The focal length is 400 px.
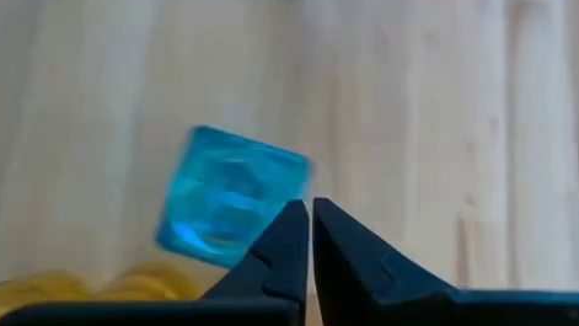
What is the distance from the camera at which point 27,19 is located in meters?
0.34

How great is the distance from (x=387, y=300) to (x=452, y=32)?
1.199ft

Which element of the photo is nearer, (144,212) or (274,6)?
(144,212)

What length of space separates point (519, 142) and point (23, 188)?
0.40 metres

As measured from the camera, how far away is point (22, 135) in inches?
11.17

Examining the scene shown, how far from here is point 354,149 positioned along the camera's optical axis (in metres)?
0.35

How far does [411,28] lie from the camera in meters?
0.37

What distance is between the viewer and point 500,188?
35.5 centimetres

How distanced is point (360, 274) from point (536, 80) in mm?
381

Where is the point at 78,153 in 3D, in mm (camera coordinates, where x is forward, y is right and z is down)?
(286, -155, -7)

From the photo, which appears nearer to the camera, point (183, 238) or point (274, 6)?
point (183, 238)

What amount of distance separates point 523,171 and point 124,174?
0.33m

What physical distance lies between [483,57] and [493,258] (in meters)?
0.18

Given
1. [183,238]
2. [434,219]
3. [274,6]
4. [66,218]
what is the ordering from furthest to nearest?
[434,219] → [274,6] → [66,218] → [183,238]

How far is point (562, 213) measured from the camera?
1.170 feet

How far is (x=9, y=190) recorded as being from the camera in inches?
10.96

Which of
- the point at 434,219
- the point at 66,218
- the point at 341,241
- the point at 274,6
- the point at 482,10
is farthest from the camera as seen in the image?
the point at 482,10

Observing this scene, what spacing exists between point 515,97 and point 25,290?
40.2 centimetres

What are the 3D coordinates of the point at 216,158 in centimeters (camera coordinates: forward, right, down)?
(17.9, -3.3, -0.2)

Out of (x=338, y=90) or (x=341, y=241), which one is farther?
(x=338, y=90)

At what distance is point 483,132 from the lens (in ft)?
1.18

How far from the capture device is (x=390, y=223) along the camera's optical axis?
34.4 centimetres

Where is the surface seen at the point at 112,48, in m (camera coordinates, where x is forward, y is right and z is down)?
(0.296, -0.135, -0.087)
